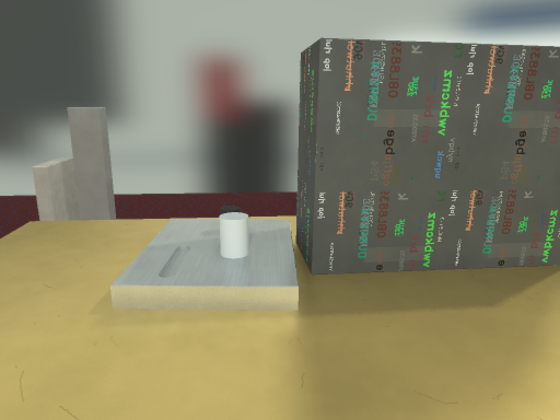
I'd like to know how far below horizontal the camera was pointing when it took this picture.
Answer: 15 degrees
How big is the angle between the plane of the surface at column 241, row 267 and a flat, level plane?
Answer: 0 degrees
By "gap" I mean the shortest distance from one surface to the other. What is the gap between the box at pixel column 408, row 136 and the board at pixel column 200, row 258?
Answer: 0.006 metres
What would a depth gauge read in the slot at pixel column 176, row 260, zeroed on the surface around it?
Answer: 0.004 metres
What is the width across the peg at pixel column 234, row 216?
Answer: 0.024 metres
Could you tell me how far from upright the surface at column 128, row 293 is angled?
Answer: 0 degrees
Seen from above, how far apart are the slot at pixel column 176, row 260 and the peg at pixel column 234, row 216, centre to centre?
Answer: 0.048 metres
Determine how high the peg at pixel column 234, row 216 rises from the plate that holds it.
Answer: 0.032 metres
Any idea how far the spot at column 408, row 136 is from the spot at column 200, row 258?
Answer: 0.193 metres
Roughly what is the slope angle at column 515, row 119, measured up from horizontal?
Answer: 90 degrees
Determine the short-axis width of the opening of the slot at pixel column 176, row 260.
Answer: 0.013 metres
